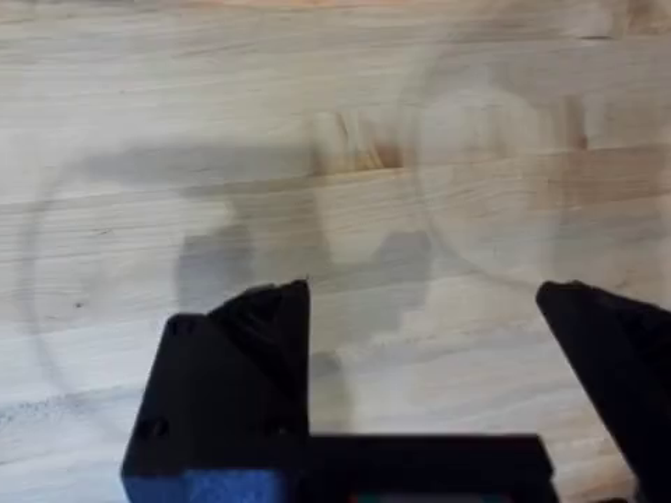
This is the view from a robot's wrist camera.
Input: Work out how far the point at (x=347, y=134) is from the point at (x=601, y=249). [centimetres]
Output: Straight line: 24.5 cm.
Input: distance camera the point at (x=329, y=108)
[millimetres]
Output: Depth: 382 mm.
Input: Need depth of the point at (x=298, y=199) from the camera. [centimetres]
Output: Maybe 38.4 cm.
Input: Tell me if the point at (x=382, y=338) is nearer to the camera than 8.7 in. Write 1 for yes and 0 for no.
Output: 0
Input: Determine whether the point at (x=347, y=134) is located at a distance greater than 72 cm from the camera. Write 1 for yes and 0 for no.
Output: 0
